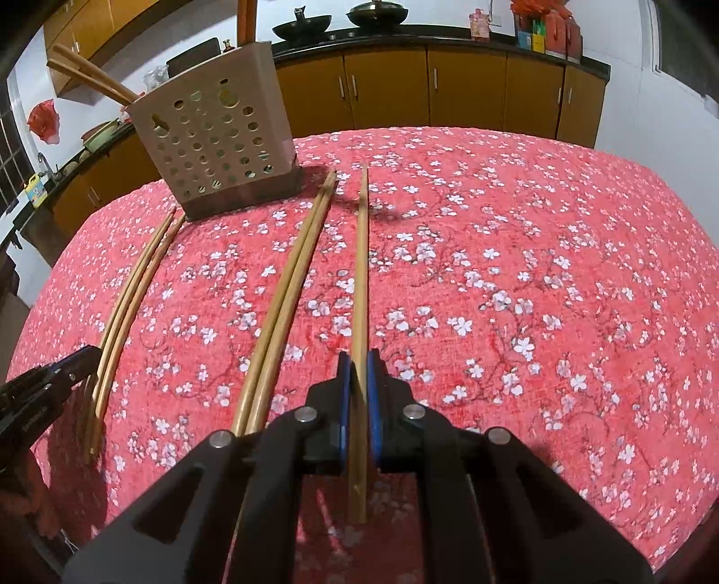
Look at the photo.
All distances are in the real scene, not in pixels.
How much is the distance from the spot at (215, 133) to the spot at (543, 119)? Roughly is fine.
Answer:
65 in
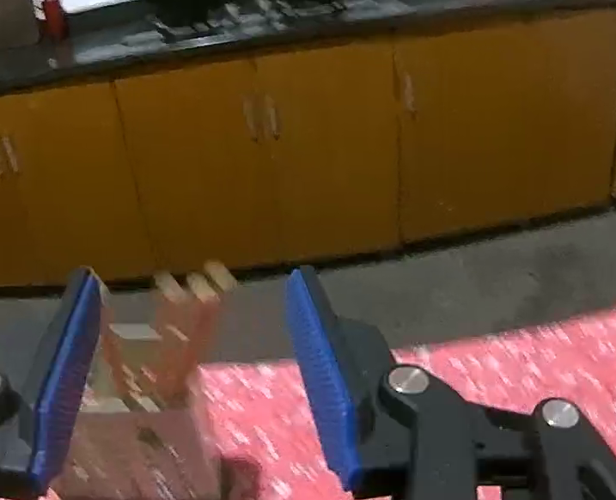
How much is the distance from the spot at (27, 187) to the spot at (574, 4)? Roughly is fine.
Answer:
67 in
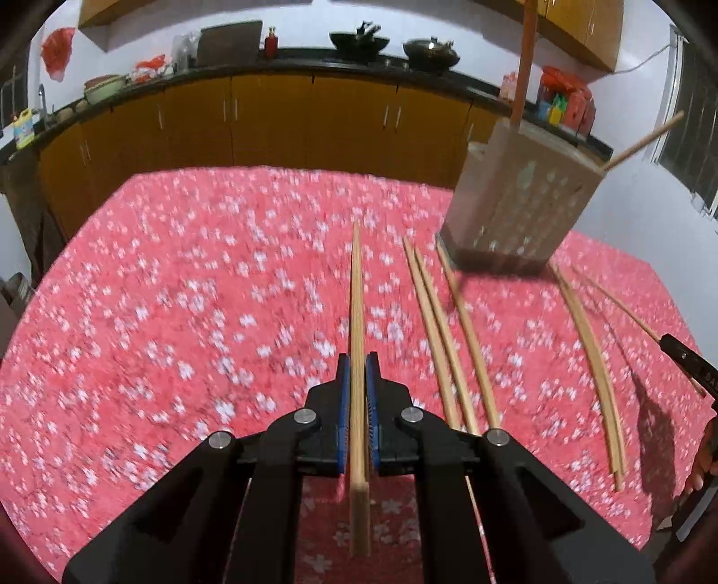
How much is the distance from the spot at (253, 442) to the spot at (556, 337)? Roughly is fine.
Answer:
10 in
